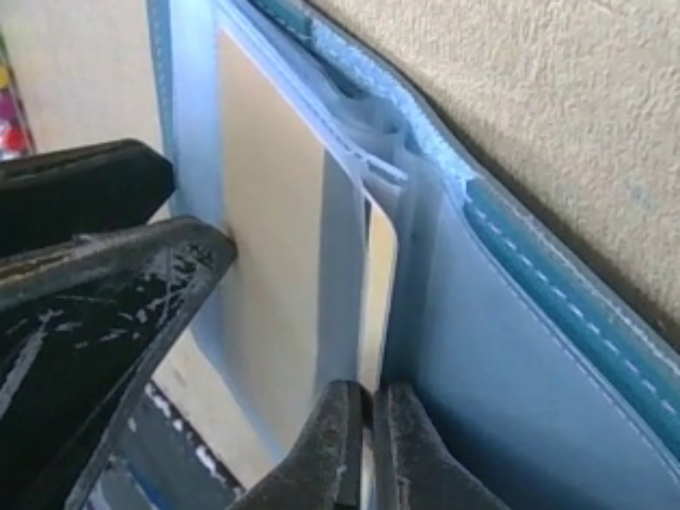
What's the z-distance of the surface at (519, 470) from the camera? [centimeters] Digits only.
12.2
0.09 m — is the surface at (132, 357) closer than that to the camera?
no
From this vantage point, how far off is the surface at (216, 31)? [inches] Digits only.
6.4
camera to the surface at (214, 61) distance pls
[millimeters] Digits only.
168
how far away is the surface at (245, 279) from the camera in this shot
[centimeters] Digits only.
19.1
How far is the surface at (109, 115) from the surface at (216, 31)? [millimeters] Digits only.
112
